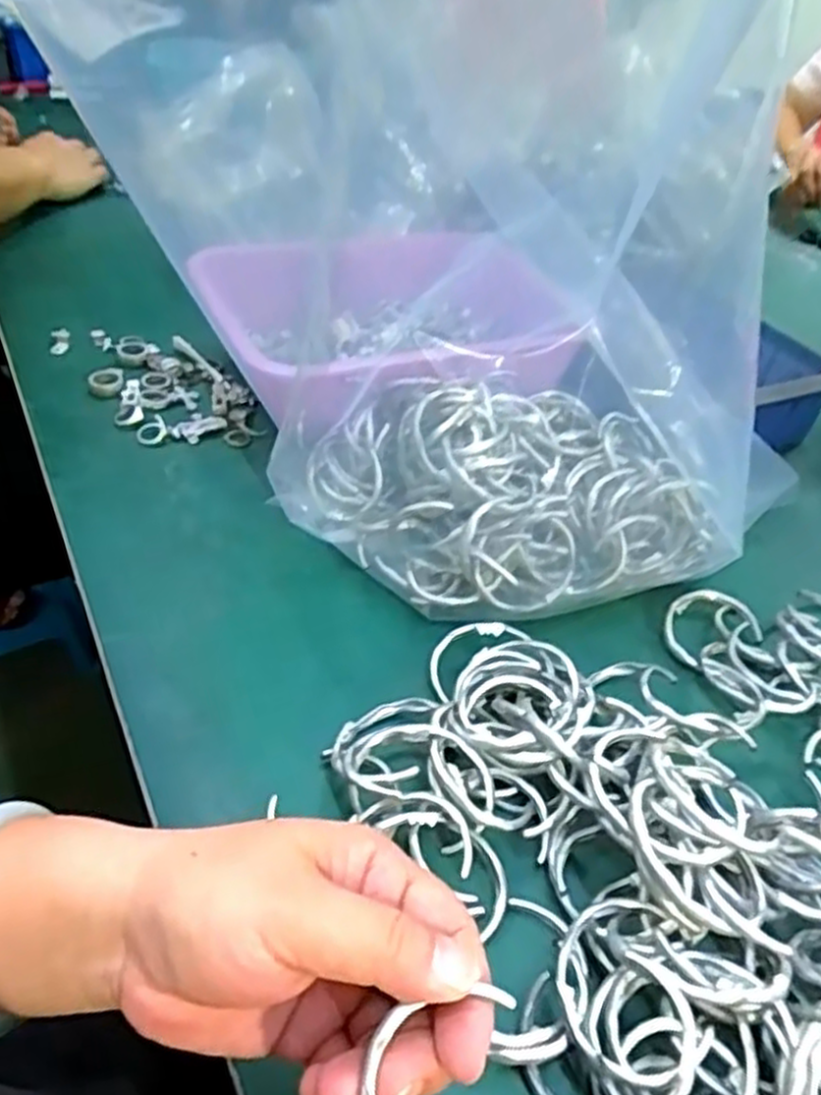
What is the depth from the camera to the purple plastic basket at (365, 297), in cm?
65.2
